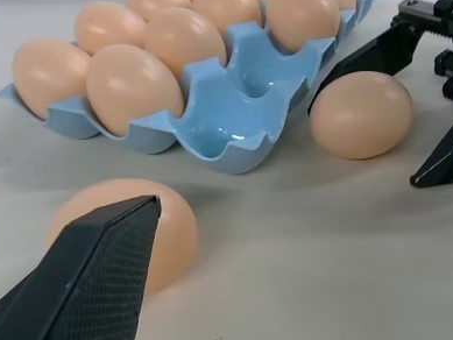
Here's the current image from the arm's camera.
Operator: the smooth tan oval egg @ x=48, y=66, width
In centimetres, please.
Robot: 3.9 cm
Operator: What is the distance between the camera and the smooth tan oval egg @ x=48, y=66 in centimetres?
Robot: 23.1 cm
